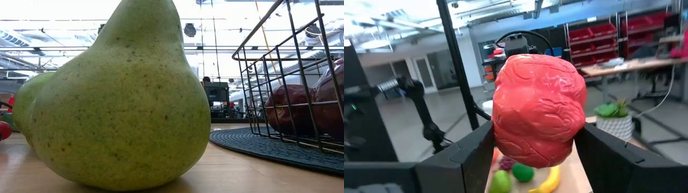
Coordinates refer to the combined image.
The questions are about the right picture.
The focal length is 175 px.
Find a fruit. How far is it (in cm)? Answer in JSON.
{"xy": [538, 116], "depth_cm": 8.3}
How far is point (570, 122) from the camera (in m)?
0.087
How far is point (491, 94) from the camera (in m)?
2.984
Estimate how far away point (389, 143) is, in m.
2.202
